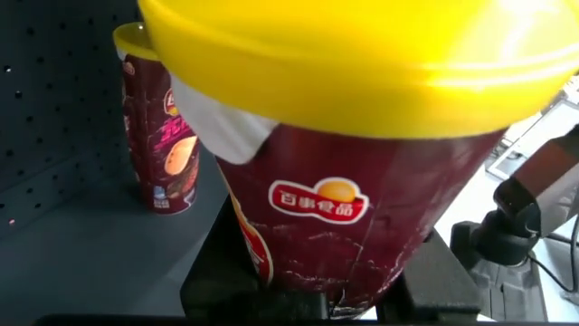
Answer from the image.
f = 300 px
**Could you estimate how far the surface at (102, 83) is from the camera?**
I'd estimate 31.5 centimetres.

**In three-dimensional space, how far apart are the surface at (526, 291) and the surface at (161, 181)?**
I get 61.4 centimetres.

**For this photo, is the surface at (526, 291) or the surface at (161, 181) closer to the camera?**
the surface at (161, 181)

